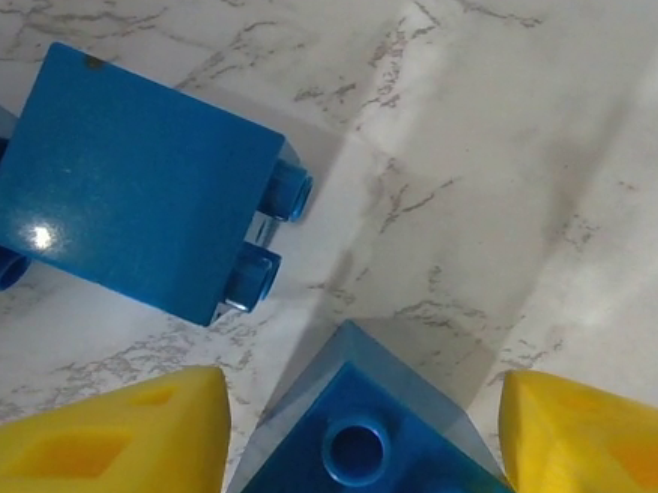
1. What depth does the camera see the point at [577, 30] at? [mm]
The depth is 117 millimetres.
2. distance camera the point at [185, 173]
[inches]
Approximately 3.5 inches.
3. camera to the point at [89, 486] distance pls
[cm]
About 6.3 centimetres from the camera.
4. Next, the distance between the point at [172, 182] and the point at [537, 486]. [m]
0.066 metres or so.
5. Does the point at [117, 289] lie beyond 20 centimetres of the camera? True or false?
false
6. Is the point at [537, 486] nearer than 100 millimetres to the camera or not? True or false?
true
